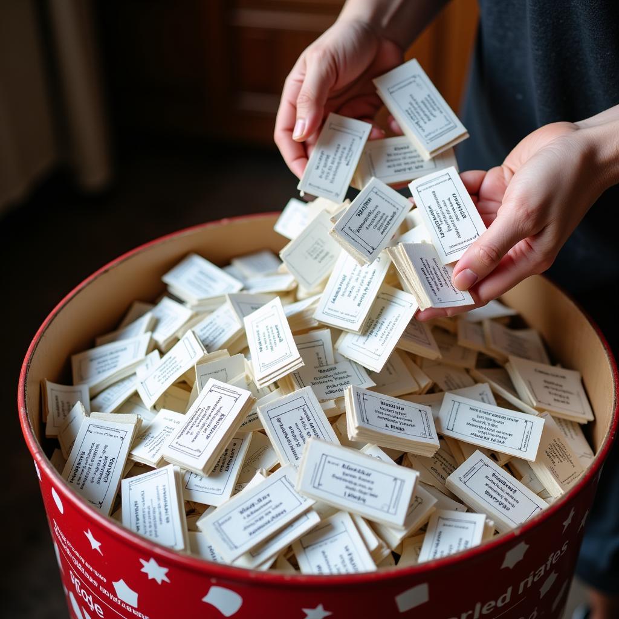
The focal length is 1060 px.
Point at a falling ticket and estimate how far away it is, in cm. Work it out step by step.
Position in the image: (447, 213)
Opposite edges: (433, 174), (462, 256)
Span in the image = √((462 − 433)² + (256 − 174)²) = 87 px
Real span ≈ 5.9 cm
Distance from the camera = focal length × real span ÷ span in the image = 1060 × 5.9 ÷ 87 = 71.9 cm
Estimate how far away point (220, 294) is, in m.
0.808
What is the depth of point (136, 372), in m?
0.749
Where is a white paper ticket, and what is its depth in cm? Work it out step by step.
Position in the image: (356, 483)
Opposite edges: (301, 462), (409, 503)
Span in the image = √((409 − 301)² + (503 − 462)²) = 116 px
Real span ≈ 6.7 cm
Distance from the camera = focal length × real span ÷ span in the image = 1060 × 6.7 ÷ 116 = 61.2 cm
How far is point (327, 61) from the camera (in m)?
0.795
